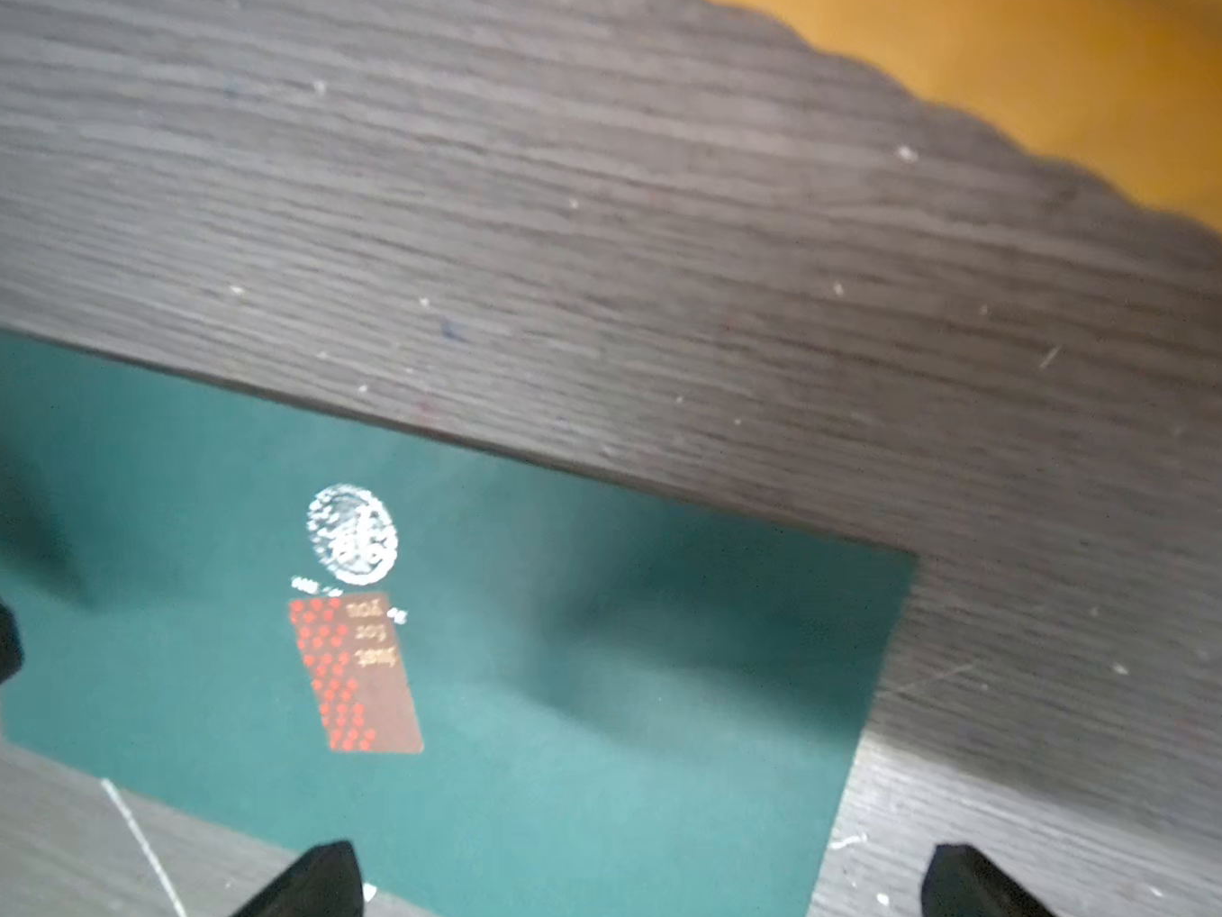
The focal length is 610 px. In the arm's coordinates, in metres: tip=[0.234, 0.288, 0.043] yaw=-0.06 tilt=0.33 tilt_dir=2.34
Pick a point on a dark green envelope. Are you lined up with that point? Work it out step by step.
Dark green envelope: pixel (645, 646)
Where the gripper would land: (701, 753)
Gap right in the picture ≈ -0.011 m
Gap up in the picture ≈ 0.021 m
Picture right, in the arm's axes = (cos(yaw), sin(yaw)) = (cos(-0.06), sin(-0.06)) = (0.998, -0.060)
Picture up, in the arm's axes = (-sin(yaw), cos(yaw)) = (0.060, 0.998)
Move = gap right × picture right + gap up × picture up = -0.011 × (0.998, -0.060) + 0.021 × (0.060, 0.998) = (-0.010, 0.022) m
Goal = tip + move = (0.234, 0.288) + (-0.010, 0.022) = (0.224, 0.310) m
Distance to move = √((-0.010)² + 0.022²) = 0.024 m
Lined up (within 0.02 m)? 0.024 ≥ 0.02, so no
